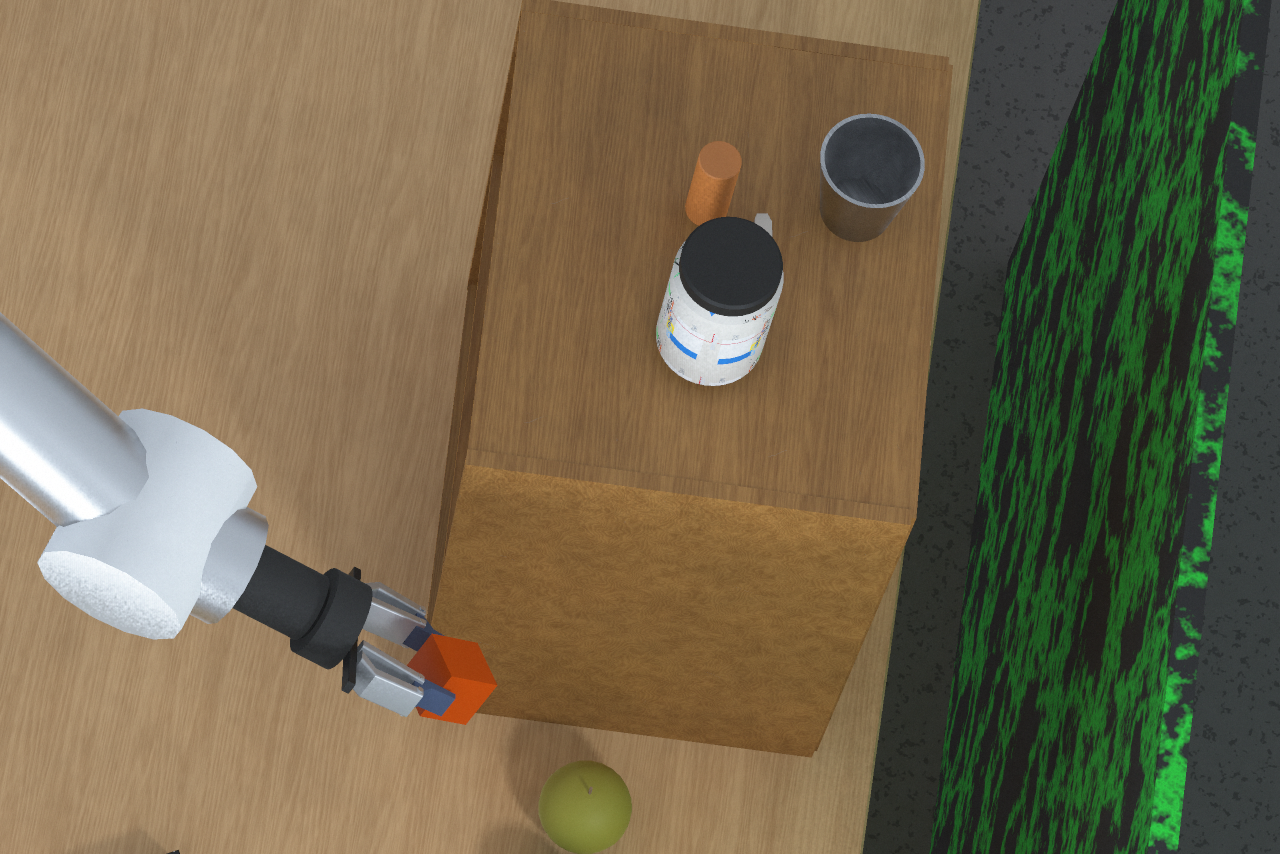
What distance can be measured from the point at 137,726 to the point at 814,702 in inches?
20.36

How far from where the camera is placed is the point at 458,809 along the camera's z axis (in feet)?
12.484

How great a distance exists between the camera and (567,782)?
3759 mm

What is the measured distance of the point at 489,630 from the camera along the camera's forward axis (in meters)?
3.682

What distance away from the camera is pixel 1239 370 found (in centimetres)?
486.3

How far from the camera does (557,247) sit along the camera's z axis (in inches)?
137.27

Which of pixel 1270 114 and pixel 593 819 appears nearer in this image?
pixel 593 819

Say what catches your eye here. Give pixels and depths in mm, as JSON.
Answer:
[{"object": "jar", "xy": [720, 301], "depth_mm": 3344}, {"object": "cup", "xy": [867, 175], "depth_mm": 3527}]

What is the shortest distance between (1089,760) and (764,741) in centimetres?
26.5

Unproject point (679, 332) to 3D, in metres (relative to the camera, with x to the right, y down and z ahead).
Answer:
(0.027, -0.064, 3.401)

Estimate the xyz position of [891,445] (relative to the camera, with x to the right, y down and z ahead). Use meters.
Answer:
(0.174, 0.013, 3.455)

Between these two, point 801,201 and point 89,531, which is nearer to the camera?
point 89,531

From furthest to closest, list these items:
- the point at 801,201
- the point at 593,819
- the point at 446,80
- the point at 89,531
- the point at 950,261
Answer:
the point at 950,261 > the point at 446,80 > the point at 593,819 > the point at 801,201 > the point at 89,531

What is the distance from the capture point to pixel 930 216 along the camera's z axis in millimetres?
3530

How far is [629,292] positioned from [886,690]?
4.185 feet

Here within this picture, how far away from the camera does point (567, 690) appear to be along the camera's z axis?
377.7 centimetres

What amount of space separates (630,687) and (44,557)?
58.7 cm

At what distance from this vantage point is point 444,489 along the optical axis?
3.898 meters
